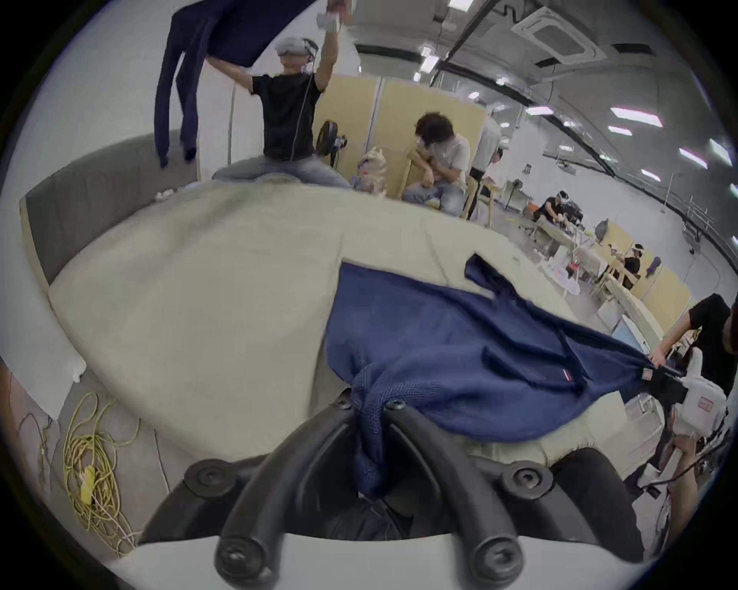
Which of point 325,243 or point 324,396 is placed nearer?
point 324,396

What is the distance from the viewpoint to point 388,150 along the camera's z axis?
5.746ft

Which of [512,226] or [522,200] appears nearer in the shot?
[512,226]

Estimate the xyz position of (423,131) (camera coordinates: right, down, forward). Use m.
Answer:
(0.380, -1.150, 1.214)

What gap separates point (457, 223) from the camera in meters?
1.033

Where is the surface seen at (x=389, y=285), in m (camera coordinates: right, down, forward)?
(0.042, -0.022, 0.436)

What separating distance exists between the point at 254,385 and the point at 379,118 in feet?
7.224

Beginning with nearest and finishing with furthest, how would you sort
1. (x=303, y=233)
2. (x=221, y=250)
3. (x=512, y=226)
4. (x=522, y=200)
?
(x=221, y=250), (x=303, y=233), (x=512, y=226), (x=522, y=200)

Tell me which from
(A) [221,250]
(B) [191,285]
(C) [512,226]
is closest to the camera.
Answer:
(B) [191,285]

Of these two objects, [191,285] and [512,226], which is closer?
[191,285]

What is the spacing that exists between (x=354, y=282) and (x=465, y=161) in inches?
61.70

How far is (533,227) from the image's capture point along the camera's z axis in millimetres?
3650

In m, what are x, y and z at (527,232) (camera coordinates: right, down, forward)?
(3.580, -1.425, 3.960)

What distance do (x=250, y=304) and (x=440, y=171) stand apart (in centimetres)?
166.2

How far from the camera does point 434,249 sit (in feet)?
2.212

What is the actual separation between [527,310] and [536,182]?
8728 millimetres

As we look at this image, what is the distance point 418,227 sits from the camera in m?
0.817

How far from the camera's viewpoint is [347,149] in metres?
1.734

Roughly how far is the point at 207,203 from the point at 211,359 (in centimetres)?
80.9

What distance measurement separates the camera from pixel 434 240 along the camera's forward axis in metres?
0.742

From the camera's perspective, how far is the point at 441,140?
1.233 m

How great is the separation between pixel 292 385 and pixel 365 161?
1.975 m

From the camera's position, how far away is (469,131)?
146.5 cm
